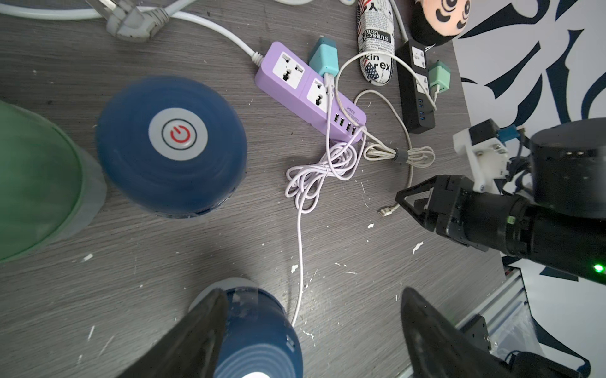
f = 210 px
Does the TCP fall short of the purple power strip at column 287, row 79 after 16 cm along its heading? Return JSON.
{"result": true}
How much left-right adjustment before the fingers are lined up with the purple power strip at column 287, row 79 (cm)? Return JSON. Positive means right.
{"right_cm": -2.6}
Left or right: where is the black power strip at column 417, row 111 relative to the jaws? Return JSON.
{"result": "right"}
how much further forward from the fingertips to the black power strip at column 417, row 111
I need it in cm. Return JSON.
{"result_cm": 32.6}
